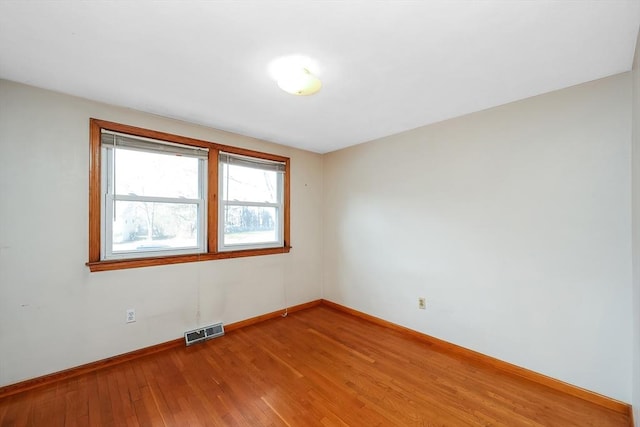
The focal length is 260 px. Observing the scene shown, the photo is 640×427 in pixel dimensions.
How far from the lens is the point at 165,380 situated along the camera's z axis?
2.14 meters

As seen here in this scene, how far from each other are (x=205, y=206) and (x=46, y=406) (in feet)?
6.30

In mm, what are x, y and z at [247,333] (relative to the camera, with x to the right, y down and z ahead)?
(-839, 1389, 3027)

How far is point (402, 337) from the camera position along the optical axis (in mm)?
2963

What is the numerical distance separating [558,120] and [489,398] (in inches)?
86.9

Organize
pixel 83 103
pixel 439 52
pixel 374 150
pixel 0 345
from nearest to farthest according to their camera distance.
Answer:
pixel 439 52 < pixel 0 345 < pixel 83 103 < pixel 374 150

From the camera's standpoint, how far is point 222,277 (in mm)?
3061

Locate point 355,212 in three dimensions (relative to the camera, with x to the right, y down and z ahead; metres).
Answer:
(0.50, -0.01, 3.66)

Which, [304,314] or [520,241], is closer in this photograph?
[520,241]

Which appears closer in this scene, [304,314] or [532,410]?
[532,410]

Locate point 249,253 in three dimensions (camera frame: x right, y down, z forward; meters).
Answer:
(-0.89, 0.50, 3.29)

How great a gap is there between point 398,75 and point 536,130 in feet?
4.28

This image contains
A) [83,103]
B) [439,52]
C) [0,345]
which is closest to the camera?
[439,52]

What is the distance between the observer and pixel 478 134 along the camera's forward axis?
2.50 metres

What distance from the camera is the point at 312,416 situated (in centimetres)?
175

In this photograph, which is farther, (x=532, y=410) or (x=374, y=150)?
(x=374, y=150)

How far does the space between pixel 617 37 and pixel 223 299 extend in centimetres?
380

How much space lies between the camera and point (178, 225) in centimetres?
282

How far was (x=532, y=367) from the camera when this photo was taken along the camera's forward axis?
218cm

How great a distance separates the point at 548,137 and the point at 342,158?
232 centimetres

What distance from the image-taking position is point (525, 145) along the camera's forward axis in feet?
7.30

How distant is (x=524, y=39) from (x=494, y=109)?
3.29 feet

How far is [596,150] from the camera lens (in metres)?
1.92
